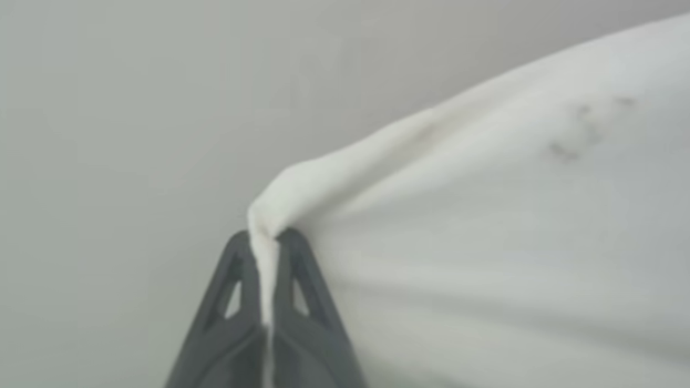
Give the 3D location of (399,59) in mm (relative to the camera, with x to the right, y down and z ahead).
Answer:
(32, -83, 340)

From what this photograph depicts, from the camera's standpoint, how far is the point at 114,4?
0.294m

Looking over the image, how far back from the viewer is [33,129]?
319 millimetres

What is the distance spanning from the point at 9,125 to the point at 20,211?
0.210ft

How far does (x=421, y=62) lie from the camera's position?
0.344 meters

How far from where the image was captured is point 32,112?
313mm

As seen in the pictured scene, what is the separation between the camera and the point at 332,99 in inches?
13.66

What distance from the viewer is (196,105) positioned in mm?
333

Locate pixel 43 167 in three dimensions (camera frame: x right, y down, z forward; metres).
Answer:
(-0.196, -0.017, 0.334)

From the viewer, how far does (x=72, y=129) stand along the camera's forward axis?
0.324 meters

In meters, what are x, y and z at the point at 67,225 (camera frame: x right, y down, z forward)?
(-0.194, 0.022, 0.359)

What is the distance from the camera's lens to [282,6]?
1.023 feet

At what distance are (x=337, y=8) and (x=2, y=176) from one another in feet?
0.784

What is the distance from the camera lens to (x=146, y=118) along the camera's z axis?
330 mm
